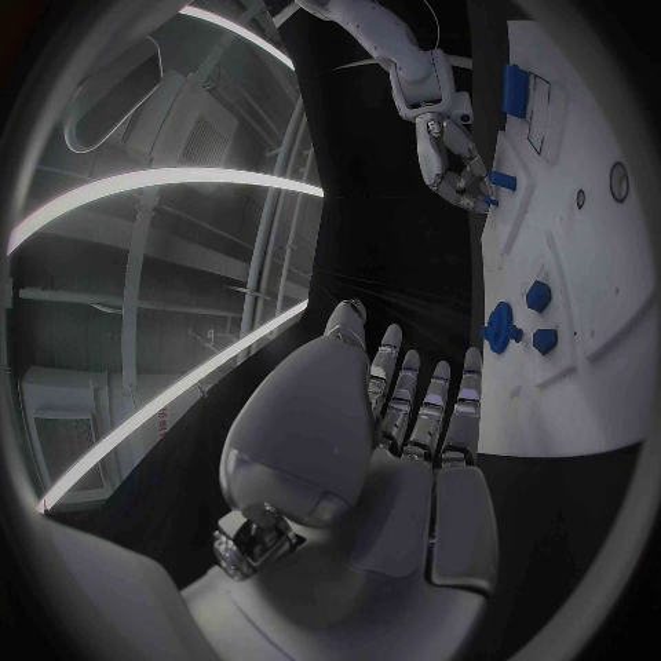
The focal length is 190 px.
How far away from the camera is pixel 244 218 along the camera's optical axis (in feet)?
7.302

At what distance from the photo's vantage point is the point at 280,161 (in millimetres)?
2205

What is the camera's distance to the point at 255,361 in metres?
1.157

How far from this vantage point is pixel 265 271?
2267 millimetres

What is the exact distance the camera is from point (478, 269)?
35.7 centimetres

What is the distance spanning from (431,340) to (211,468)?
126.6cm

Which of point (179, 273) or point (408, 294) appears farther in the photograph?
point (179, 273)

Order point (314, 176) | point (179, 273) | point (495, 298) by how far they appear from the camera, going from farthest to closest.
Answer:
point (314, 176) → point (179, 273) → point (495, 298)

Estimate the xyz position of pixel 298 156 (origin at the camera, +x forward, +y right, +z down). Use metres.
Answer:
(2.498, -0.560, -2.310)

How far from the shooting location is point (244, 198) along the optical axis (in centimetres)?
213.3

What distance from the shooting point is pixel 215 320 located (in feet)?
7.729

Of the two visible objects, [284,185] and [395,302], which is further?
[284,185]

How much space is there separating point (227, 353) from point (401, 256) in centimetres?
172.9

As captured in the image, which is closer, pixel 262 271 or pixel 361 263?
pixel 361 263

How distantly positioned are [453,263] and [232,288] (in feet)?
8.285

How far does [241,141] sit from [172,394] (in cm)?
269.2

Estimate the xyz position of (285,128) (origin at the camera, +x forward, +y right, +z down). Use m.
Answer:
(2.335, -0.778, -2.725)

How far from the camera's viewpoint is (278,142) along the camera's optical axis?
7.787ft

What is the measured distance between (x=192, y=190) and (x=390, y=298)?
7.586 feet

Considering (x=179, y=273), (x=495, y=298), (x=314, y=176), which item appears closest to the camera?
(x=495, y=298)

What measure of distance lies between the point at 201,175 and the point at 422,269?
72.17 inches

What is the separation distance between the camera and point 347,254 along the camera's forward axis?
5.154 ft

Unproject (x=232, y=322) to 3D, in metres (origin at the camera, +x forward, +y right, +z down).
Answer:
(2.534, -1.495, -0.110)
